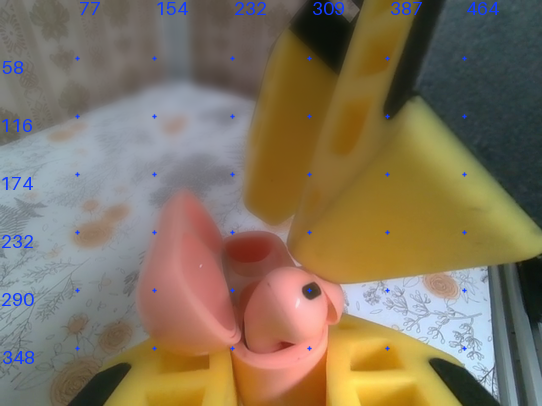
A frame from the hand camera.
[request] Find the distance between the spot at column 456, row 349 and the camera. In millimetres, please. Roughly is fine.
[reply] 307
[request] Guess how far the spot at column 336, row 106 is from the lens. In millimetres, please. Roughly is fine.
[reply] 60
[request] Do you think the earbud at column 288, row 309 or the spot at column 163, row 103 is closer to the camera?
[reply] earbud at column 288, row 309
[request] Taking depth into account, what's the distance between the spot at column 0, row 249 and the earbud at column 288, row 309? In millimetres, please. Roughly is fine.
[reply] 419
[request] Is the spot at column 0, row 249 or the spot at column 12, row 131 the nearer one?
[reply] spot at column 0, row 249
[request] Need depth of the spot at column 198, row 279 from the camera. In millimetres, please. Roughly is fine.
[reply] 65
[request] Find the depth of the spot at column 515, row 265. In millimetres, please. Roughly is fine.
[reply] 400
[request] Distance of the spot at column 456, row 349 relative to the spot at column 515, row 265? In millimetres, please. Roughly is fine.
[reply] 167
